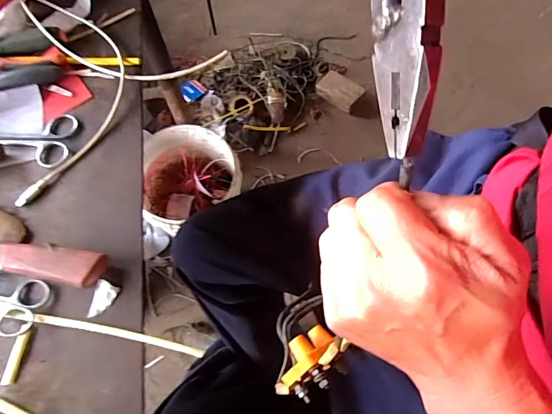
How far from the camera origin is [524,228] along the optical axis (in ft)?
1.00

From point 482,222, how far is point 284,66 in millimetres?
1109

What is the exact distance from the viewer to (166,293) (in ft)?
3.31

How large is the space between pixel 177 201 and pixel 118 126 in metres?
0.53

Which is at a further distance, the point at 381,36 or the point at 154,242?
the point at 154,242

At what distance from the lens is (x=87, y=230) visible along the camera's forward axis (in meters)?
0.37

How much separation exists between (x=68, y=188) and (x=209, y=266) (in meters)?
0.21

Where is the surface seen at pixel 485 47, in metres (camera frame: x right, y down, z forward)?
(0.640, -0.488, 1.252)

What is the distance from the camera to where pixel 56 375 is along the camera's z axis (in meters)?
0.32

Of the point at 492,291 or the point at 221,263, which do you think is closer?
the point at 492,291

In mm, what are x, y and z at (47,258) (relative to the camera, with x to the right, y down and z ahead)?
(-195, 44, 343)

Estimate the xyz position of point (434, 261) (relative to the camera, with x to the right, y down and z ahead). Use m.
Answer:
(0.069, 0.024, 0.179)

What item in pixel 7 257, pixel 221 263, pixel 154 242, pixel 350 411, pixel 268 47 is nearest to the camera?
pixel 7 257

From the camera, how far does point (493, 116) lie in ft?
4.07

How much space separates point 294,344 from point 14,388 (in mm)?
224

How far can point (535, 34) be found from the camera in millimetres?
1251

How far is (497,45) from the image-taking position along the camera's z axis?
1256mm

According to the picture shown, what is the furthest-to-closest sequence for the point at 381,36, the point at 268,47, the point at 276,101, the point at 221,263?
the point at 268,47
the point at 276,101
the point at 221,263
the point at 381,36

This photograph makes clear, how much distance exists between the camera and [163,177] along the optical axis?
39.11 inches

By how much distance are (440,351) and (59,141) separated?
0.39 metres

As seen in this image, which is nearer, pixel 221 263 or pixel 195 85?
pixel 221 263

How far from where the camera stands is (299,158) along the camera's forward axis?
1140 mm

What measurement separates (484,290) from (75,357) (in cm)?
30.2
